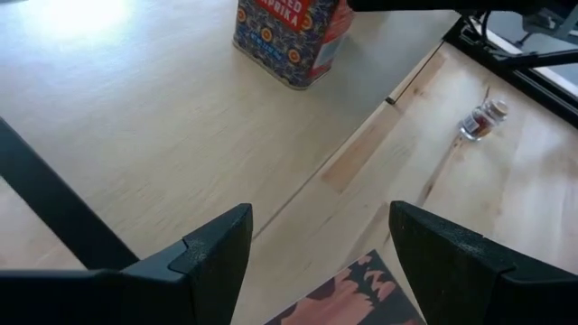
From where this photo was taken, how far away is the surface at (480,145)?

It's 0.457 meters away.

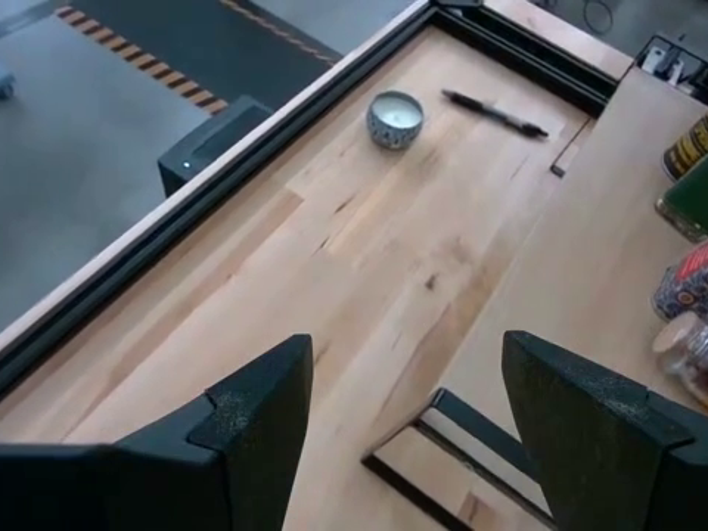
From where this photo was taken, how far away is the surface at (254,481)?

It's 0.067 meters away.

